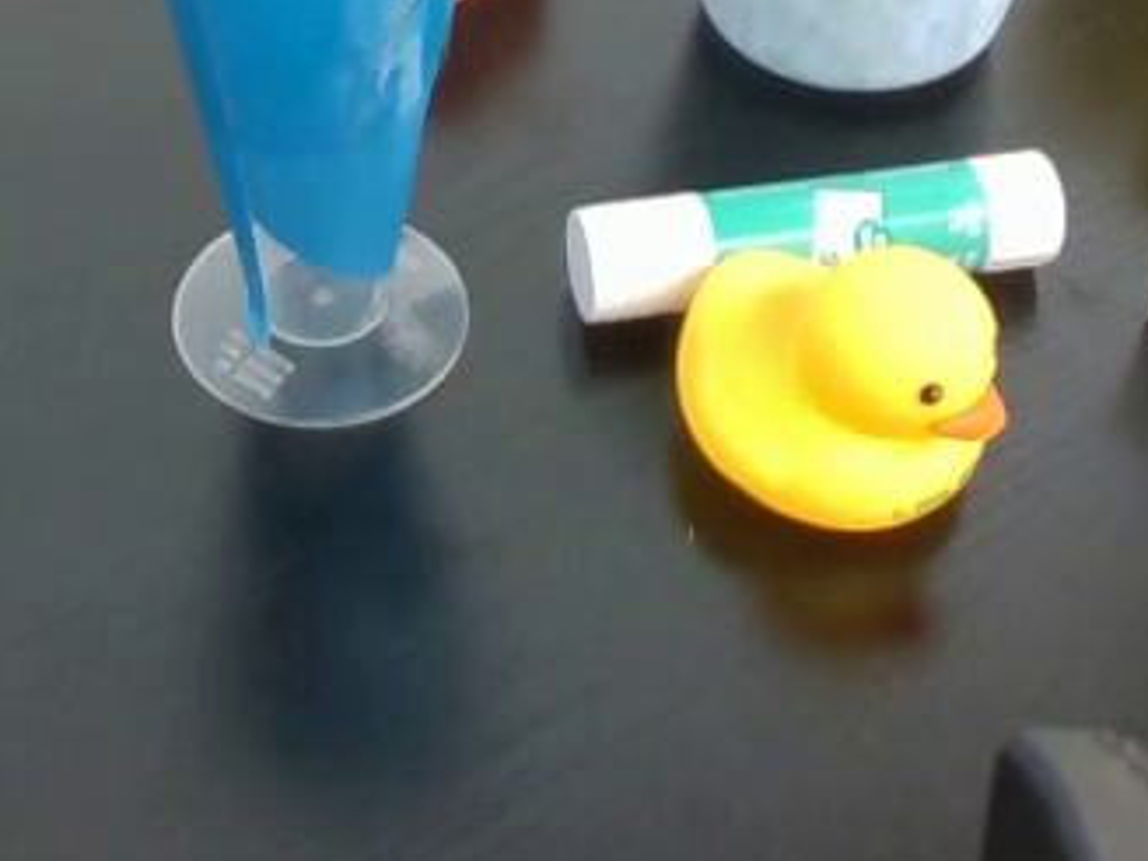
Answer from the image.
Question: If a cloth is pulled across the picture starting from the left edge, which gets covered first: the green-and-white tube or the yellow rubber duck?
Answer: the green-and-white tube

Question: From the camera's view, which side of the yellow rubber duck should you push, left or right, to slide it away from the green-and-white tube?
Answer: left

